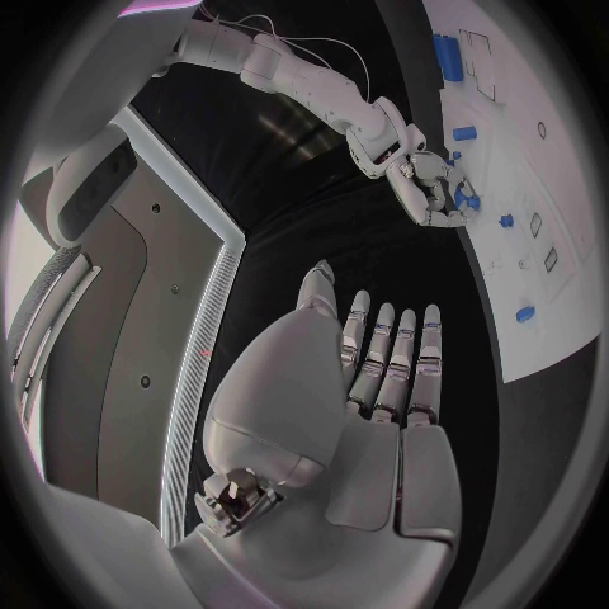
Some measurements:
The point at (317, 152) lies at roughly 102.1 centimeters from the camera.
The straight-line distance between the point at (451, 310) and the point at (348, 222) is 63.0 centimeters.
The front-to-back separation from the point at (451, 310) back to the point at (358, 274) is 28.1 centimeters.
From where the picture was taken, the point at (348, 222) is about 88.6 centimeters away.
